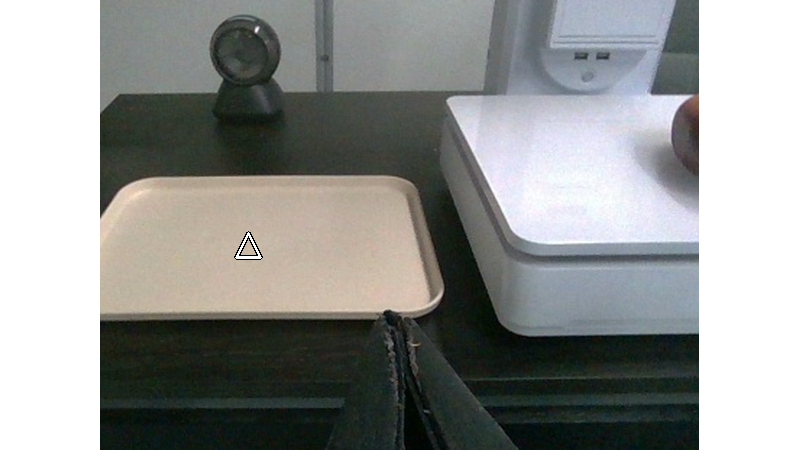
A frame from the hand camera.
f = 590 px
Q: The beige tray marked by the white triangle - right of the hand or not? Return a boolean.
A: False
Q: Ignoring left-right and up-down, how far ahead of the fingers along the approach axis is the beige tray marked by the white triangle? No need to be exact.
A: ~367 mm
